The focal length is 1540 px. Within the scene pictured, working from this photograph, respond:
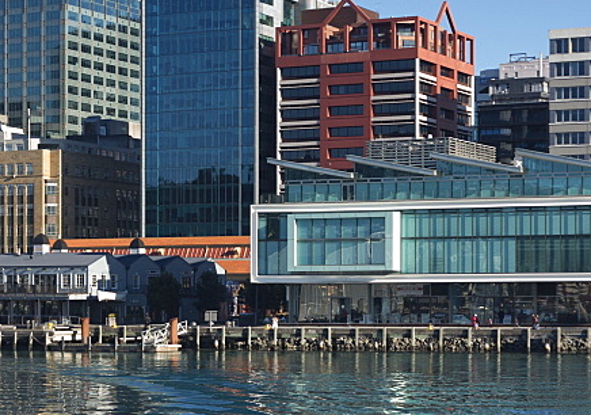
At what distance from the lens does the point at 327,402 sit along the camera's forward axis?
6898 cm

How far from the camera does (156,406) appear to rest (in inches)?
2593

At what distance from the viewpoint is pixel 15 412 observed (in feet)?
204

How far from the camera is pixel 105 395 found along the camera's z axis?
240ft

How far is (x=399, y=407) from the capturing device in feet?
215

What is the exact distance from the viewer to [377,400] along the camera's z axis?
70009 millimetres

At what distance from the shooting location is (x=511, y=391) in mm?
77050
